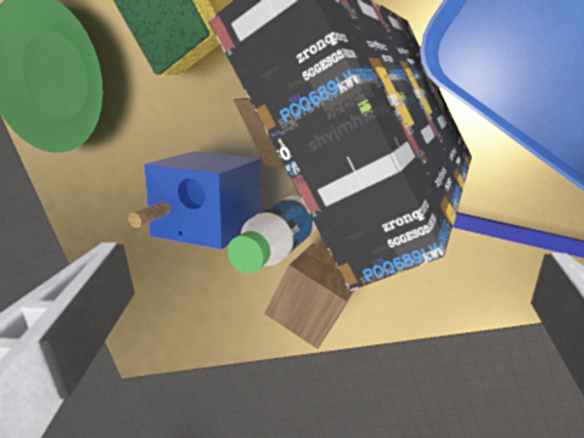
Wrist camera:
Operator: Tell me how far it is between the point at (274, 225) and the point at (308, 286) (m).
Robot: about 0.064 m
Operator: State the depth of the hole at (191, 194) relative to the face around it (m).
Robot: about 0.012 m
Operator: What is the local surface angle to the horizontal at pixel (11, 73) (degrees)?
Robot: about 27°
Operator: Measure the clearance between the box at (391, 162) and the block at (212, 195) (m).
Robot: about 0.132 m
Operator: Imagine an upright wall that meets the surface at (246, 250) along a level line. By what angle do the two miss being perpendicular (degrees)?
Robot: about 0°
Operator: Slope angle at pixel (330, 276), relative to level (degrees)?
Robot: about 90°
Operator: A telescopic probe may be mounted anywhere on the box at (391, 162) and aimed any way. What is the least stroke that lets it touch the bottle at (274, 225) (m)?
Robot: about 0.105 m
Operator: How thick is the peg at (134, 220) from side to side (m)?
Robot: about 0.012 m
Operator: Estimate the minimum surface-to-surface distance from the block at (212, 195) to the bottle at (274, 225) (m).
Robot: about 0.018 m
